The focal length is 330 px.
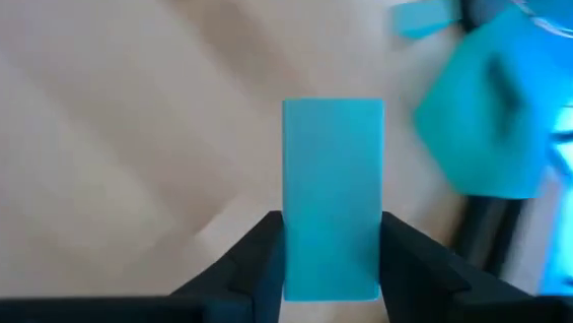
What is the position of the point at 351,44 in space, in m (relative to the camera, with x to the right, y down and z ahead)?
(0.057, -0.102, 0.288)

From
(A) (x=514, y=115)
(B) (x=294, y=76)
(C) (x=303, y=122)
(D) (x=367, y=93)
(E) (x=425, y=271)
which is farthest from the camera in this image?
(A) (x=514, y=115)

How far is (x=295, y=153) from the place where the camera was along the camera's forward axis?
0.307ft

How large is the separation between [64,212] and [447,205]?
30.7 cm

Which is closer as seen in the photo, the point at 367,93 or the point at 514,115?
the point at 367,93

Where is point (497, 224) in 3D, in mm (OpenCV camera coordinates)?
(209, 63, 315)

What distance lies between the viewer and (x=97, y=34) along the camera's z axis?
0.193 metres

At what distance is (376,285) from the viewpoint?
9.4 centimetres

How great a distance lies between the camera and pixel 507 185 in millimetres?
304

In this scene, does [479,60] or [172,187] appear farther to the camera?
[479,60]

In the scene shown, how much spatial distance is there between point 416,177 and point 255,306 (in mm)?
275

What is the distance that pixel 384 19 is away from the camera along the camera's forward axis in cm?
31.4

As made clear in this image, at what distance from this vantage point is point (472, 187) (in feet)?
1.041

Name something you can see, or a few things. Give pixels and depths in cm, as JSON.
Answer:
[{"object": "table", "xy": [99, 139], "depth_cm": 18.5}, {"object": "teal block", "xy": [331, 194], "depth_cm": 9.4}]

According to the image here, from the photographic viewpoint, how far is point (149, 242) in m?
0.187

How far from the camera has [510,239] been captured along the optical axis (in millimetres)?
315

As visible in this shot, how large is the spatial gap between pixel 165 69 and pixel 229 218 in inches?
4.00

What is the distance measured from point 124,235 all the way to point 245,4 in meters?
0.177
